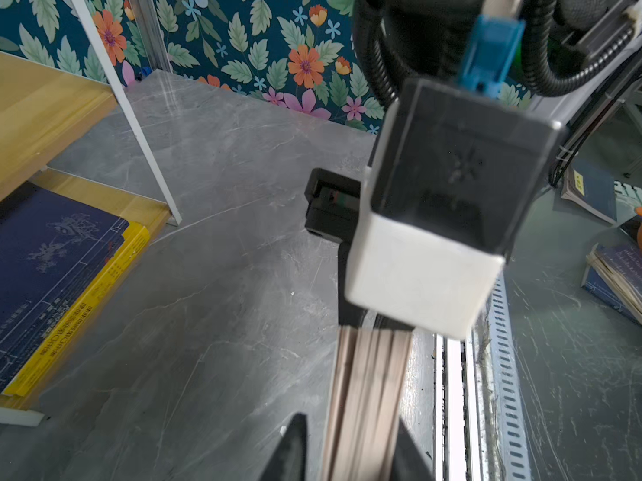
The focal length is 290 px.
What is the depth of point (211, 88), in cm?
69.1
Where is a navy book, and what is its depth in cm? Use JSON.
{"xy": [587, 182], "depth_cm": 72.0}
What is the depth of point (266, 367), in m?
0.390
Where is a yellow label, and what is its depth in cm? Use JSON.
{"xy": [137, 235], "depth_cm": 38.7}
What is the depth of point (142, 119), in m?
0.596
